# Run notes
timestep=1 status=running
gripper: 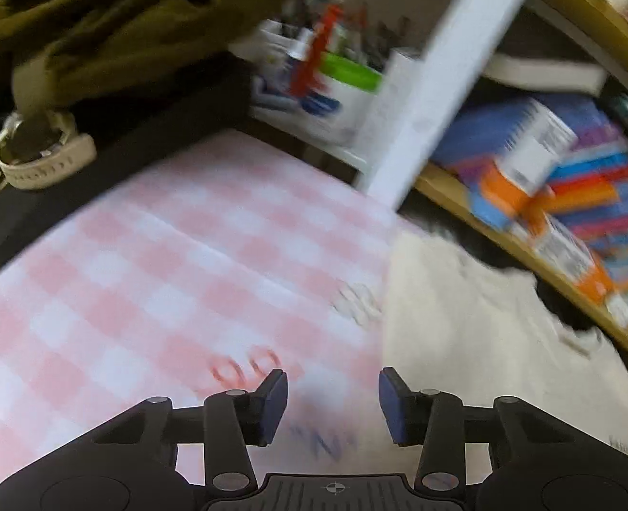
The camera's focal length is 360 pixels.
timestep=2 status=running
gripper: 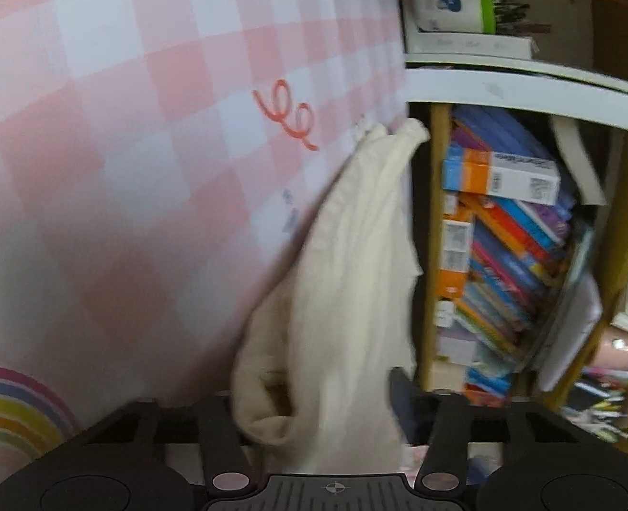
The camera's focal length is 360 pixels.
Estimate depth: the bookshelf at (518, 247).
about 486 millimetres
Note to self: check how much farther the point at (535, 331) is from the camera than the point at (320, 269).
about 366 millimetres
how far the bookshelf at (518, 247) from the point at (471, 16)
about 344 millimetres
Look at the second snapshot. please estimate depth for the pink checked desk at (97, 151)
about 76 millimetres
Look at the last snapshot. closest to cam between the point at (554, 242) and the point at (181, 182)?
the point at (181, 182)
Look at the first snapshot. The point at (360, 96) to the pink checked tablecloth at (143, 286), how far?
about 317 millimetres
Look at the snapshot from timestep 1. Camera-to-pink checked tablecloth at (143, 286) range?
about 202 millimetres
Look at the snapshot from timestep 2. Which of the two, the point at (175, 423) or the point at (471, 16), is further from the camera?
the point at (471, 16)
